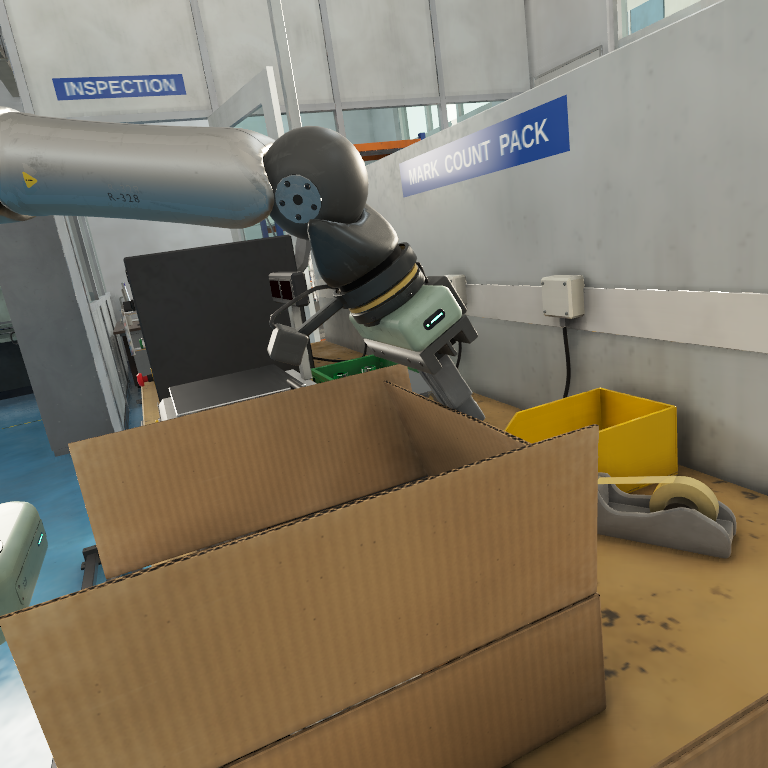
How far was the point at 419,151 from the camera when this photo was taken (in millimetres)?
1290

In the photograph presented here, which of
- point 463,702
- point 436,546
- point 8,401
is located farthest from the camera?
point 8,401

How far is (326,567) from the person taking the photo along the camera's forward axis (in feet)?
1.020

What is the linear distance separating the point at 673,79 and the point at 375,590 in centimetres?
70.9

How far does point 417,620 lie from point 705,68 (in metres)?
0.689

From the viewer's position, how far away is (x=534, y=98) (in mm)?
917

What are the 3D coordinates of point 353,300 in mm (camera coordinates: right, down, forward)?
(-22, -61, 414)

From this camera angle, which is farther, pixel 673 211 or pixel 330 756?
pixel 673 211

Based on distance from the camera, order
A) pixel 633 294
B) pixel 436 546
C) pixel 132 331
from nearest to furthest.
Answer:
pixel 436 546, pixel 633 294, pixel 132 331

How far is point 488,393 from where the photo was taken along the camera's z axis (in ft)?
4.127

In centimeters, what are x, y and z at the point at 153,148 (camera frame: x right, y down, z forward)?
(-15.9, -16.2, 39.1)

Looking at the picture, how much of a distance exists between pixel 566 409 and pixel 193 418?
0.560 m

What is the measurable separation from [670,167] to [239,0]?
13.887 ft

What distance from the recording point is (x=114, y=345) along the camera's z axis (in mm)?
5697

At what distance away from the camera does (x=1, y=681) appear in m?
1.871

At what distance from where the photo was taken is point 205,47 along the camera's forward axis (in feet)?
12.777

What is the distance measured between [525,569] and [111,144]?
40.6 centimetres

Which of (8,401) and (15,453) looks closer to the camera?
(15,453)

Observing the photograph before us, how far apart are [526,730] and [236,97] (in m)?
3.806

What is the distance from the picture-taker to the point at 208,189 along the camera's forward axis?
1.272 feet

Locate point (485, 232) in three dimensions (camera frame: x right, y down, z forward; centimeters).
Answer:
(20.2, -30.1, 112.7)

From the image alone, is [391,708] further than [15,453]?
No

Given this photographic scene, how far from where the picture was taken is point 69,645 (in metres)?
0.264
